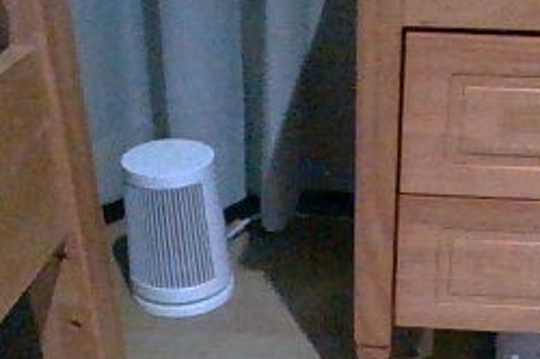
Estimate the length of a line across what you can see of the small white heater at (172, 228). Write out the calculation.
Real size ≈ 11.6 cm
Edges: (127, 236), (222, 220)
Apparent size = √((222 − 127)² + (236 − 220)²) = 96 px
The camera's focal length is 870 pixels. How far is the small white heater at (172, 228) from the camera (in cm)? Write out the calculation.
Distance = focal length × real size / apparent size = 870 × 11.6 / 96 = 105.1 cm
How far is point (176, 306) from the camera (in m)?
1.065
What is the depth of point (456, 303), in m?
0.843
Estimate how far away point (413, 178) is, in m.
0.777
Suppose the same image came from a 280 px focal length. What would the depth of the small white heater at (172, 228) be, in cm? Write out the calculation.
Distance = focal length × real size / apparent size = 280 × 11.6 / 96 = 33.8 cm
